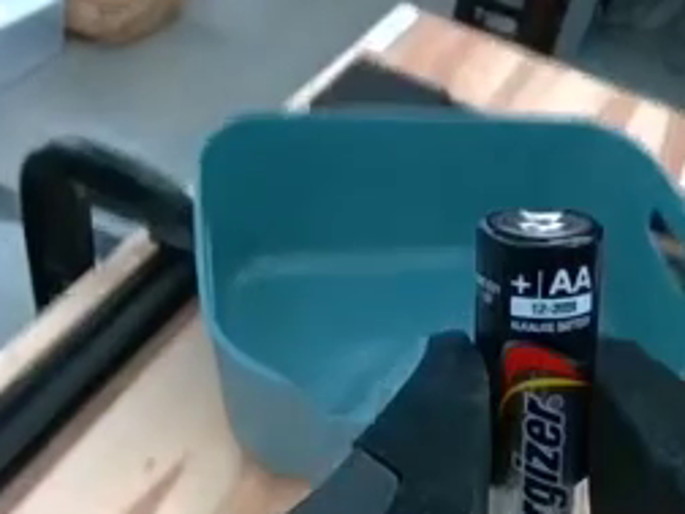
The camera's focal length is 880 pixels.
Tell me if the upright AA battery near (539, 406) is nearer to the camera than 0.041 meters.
No
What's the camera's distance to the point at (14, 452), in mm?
334 millimeters
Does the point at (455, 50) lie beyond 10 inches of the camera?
Yes
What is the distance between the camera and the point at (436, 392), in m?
0.086 meters
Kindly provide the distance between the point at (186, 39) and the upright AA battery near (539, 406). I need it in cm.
206.1 centimeters
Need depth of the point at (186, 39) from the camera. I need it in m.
2.056 meters
